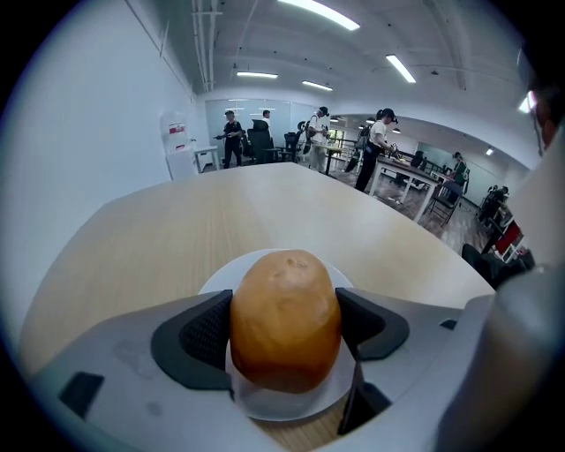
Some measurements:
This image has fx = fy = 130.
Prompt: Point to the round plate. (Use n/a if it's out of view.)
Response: (x=217, y=281)

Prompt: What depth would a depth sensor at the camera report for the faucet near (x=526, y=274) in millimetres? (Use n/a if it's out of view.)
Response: n/a

